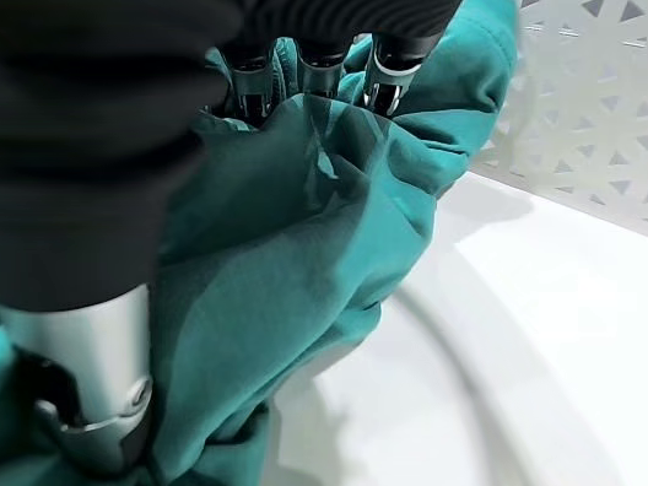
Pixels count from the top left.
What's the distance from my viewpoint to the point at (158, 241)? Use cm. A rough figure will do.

That's 7 centimeters.

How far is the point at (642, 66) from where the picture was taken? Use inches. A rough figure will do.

Somewhere near 5 inches.

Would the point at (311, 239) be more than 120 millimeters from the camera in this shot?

nope

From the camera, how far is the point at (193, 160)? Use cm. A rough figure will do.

I'd say 6 centimeters.

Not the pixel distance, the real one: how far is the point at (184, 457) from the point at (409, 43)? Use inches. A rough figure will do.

Roughly 4 inches.

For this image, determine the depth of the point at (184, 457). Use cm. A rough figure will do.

8 centimeters from the camera.

